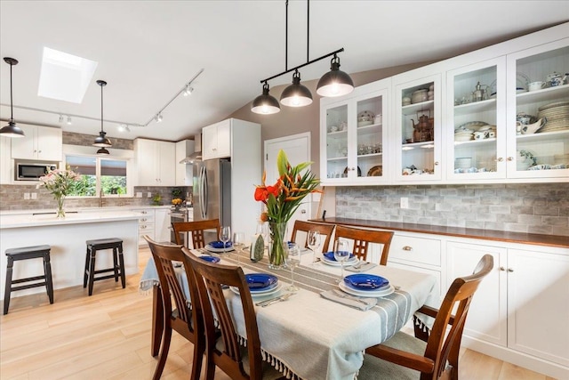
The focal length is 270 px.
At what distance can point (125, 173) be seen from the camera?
6242 millimetres

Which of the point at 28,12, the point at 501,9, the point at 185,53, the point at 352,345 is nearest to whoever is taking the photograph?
the point at 352,345

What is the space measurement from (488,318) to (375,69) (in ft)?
8.81

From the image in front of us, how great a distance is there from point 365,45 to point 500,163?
1600 millimetres

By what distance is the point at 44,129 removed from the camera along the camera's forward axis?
16.3 ft

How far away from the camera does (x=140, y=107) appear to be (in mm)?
4504

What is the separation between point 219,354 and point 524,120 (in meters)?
2.72

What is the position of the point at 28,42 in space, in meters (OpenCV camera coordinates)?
(-2.60, -1.50, 2.79)

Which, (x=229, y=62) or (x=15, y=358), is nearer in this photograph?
(x=15, y=358)

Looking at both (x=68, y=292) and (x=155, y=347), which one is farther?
(x=68, y=292)

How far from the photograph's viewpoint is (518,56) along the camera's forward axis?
213 cm

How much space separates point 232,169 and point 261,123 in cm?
98

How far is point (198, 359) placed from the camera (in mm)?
1509

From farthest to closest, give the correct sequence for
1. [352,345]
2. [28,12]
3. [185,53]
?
[185,53]
[28,12]
[352,345]

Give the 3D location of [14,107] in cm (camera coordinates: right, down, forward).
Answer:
(-408, -125, 415)

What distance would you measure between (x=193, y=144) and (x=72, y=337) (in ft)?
14.1

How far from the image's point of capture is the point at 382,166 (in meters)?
2.94

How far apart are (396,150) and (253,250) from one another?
6.10ft

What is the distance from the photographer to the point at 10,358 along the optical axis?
2098mm

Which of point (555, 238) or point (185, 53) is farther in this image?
point (185, 53)

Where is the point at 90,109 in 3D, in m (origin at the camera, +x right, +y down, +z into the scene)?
(-3.16, -1.30, 4.46)

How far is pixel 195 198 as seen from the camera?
15.7ft

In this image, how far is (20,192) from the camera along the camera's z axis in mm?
4984
